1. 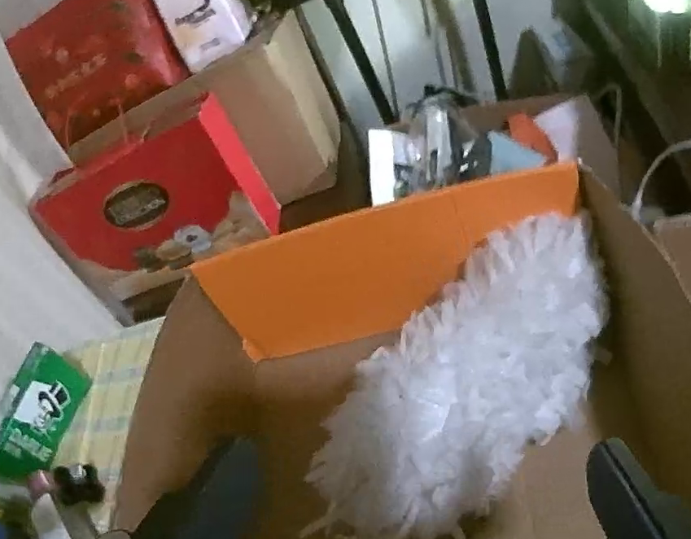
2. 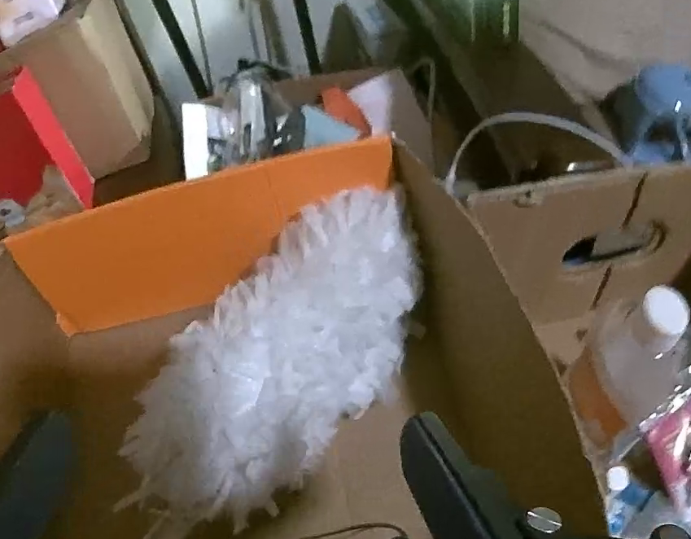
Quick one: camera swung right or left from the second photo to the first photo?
Left.
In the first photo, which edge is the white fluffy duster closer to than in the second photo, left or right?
Right.
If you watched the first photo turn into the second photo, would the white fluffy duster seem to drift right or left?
Left.
